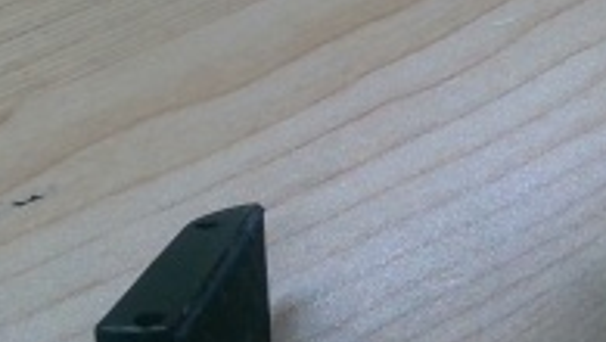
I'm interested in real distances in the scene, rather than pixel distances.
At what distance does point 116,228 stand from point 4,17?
6.1 centimetres

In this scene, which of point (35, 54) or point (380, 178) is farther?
point (35, 54)

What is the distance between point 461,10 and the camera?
0.465 ft

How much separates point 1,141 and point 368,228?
0.071 m

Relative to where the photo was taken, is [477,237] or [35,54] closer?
[477,237]

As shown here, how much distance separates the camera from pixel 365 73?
0.135m

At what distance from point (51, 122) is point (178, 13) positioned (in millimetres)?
35

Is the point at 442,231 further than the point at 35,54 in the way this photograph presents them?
No

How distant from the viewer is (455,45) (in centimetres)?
13.7

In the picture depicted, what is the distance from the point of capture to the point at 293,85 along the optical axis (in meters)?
0.135

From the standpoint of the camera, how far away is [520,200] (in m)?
0.115

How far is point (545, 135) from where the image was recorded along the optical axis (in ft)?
0.400

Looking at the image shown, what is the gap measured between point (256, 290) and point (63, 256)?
1.85 inches

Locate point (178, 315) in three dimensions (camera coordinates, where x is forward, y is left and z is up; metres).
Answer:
(0.067, 0.012, -0.014)

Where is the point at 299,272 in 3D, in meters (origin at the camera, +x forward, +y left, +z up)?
(0.112, 0.000, -0.017)

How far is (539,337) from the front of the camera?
0.101 metres

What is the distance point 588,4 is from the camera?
0.457ft

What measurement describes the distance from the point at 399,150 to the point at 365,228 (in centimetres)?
1.7

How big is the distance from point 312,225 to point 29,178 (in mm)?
52

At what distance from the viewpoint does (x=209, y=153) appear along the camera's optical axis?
0.421 ft

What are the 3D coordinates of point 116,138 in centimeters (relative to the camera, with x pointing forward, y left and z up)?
(13.2, 3.4, 0.6)
